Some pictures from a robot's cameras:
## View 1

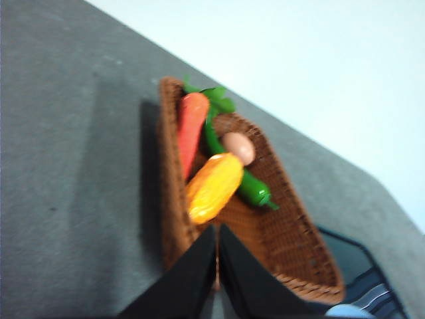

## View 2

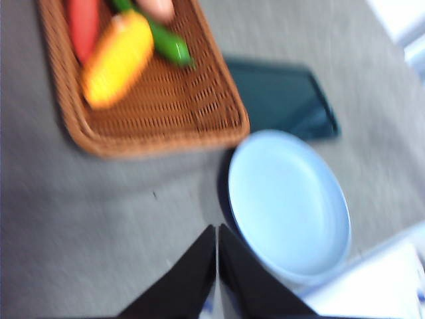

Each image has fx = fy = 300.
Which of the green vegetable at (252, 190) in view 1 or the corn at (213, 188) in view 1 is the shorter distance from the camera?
The corn is nearer.
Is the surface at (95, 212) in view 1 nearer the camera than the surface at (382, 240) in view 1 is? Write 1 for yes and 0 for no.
1
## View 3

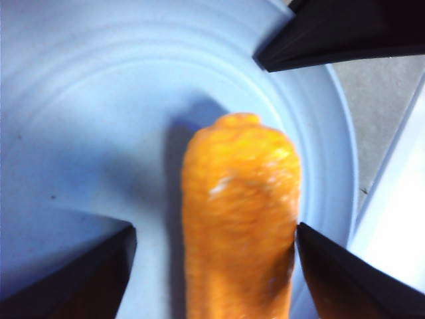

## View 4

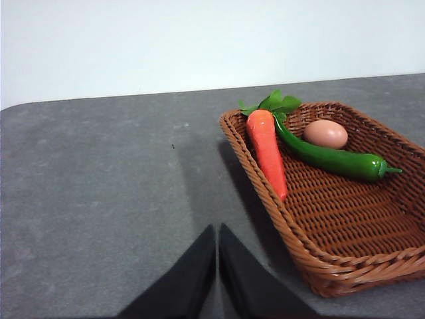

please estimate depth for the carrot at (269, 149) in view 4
That's 363 mm.
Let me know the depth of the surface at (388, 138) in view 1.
It's 1043 mm away.
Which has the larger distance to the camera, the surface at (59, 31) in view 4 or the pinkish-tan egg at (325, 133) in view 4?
The surface at (59, 31) in view 4 is more distant.
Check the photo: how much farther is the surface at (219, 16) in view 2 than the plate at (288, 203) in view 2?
My estimate is 116 mm.
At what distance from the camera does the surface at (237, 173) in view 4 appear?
Close to 406 mm.
